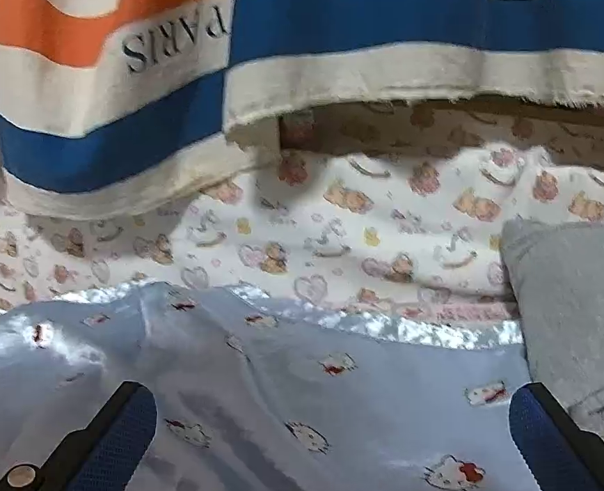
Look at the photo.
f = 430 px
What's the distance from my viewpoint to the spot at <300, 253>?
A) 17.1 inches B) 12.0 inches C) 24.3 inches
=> A) 17.1 inches
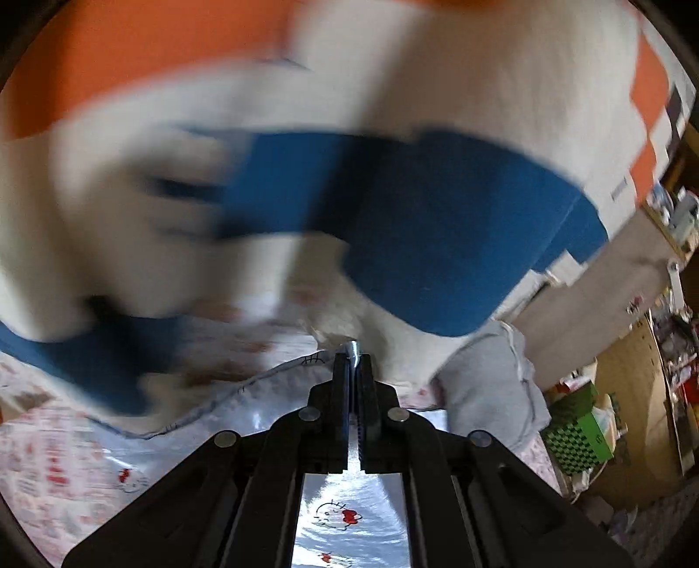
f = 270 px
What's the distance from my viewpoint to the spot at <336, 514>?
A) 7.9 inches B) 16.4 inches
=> A) 7.9 inches
